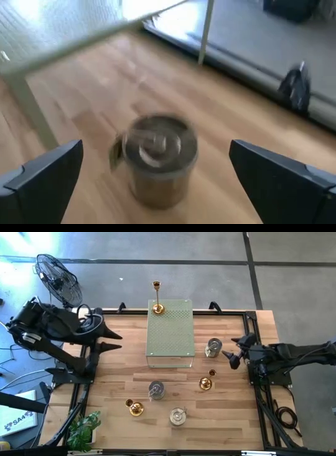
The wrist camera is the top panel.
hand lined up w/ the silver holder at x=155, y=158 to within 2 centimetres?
nope

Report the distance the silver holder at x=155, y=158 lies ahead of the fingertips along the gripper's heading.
approximately 6.4 centimetres

